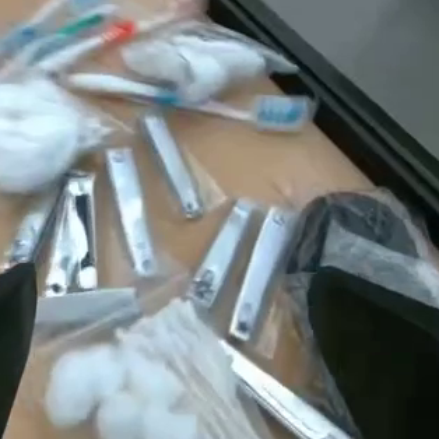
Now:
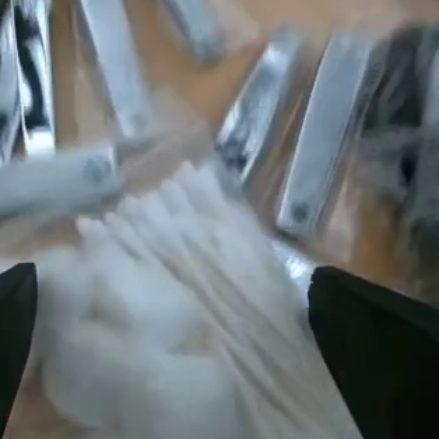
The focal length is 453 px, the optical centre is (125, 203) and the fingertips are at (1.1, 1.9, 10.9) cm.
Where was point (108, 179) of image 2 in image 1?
[131, 306]
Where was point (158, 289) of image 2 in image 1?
[160, 375]
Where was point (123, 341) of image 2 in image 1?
[141, 403]
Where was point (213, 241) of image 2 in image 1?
[191, 349]
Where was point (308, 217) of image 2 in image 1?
[248, 330]
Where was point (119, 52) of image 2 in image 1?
[136, 220]
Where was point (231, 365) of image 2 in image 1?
[200, 422]
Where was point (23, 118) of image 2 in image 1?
[78, 261]
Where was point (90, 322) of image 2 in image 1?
[122, 392]
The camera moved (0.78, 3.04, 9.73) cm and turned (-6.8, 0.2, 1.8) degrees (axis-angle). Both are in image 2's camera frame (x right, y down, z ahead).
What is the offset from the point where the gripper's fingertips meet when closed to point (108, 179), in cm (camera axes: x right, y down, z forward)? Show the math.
Match in image 1: (131, 306)
Lens distortion: small
Without the rotation = (131, 306) rotated by (6.8, -0.2, -1.8) degrees = (132, 250)
Parallax in y = 250 − 179 = 71 px
Pixels from centre = 250 − 203 = 47 px
Depth = (focal length × move down − pixels from centre × move ahead) ÷ parallax = (453 × 3.04 − 47 × 9.73) ÷ 71 = (1377.12 − 457.31) ÷ 71 = 919.81 ÷ 71 = 13.0 cm
Right of the camera = (x − centre x) × depth ÷ focal length = (108 − 125) × 13.0 ÷ 453 = -0.5 cm
Down from the camera = (y − centre y) × depth ÷ focal length = (179 − 203) × 13.0 ÷ 453 = -0.7 cm
From the fingertips = (right, down, depth) − fingertips = (-0.5, -0.7, 13.0) − (1.1, 1.9, 10.9) = (-1.6, -2.6, 2.1) cm
Would closing now pinch that exact spot? no
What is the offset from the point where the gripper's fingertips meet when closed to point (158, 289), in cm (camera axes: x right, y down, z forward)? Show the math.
Match in image 1: (160, 375)
Lens distortion: small, but the point shifts too little to triangulate reliably
Depth ≈ 11.8 cm
Right of the camera = (x − centre x) × depth ÷ focal length = (158 − 125) × 11.8 ÷ 453 = 0.9 cm
Down from the camera = (y − centre y) × depth ÷ focal length = (289 − 203) × 11.8 ÷ 453 = 2.2 cm
From the fingertips = (right, down, depth) − fingertips = (0.9, 2.2, 11.8) − (1.1, 1.9, 10.9) = (-0.2, 0.3, 0.9) cm
Would closing now pinch that exact spot? maybe
